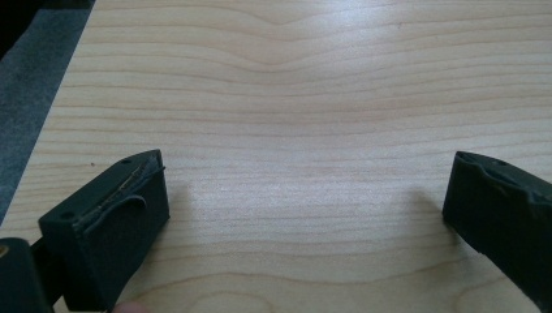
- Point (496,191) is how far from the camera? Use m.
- 0.066 m.
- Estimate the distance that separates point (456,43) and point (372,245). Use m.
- 0.101 m.
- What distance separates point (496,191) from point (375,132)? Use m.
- 0.048 m.
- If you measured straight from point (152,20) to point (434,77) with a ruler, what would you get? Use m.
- 0.131 m.
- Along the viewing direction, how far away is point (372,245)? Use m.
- 0.092 m.
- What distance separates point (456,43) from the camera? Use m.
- 0.128 m.
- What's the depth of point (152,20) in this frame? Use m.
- 0.135 m.
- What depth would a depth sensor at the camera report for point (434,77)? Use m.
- 0.120 m.
